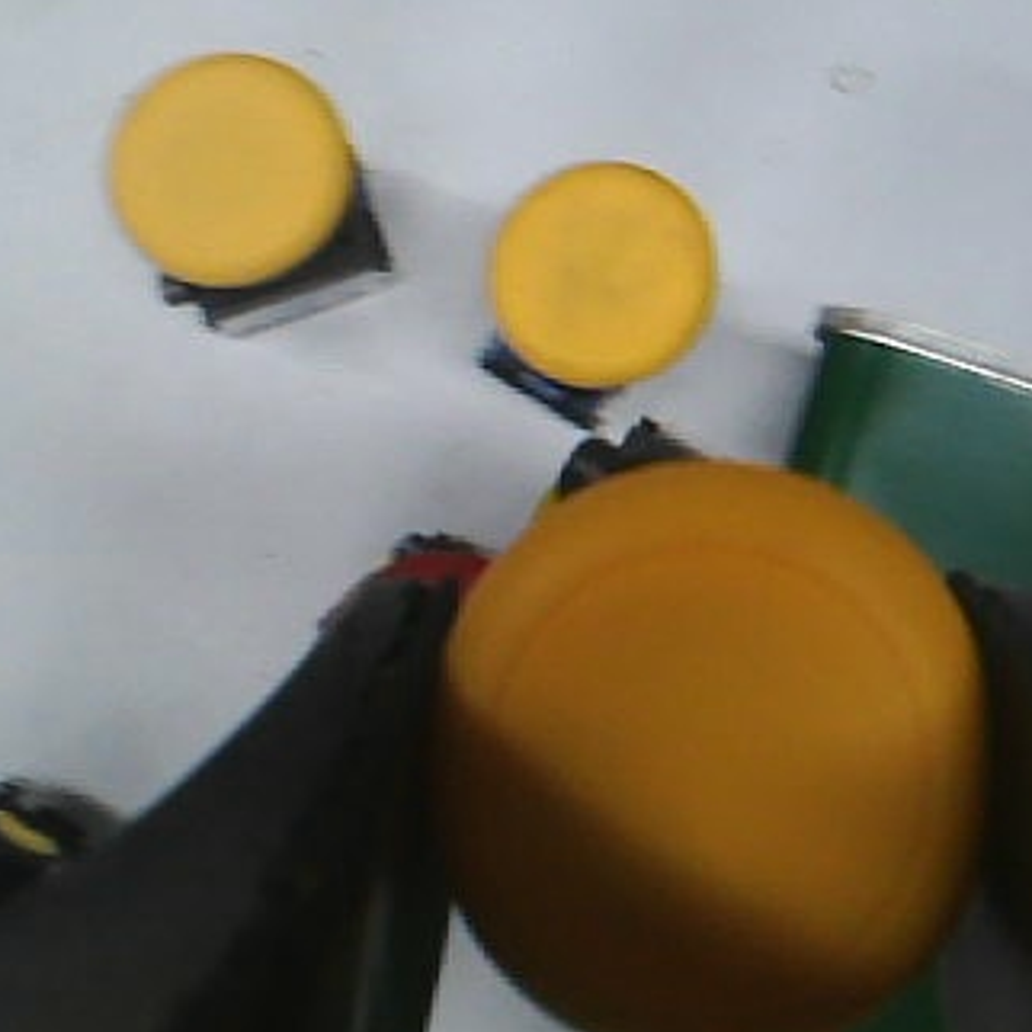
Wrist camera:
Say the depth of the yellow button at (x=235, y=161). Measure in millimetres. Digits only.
251
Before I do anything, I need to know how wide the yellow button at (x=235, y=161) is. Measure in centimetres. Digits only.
3.7
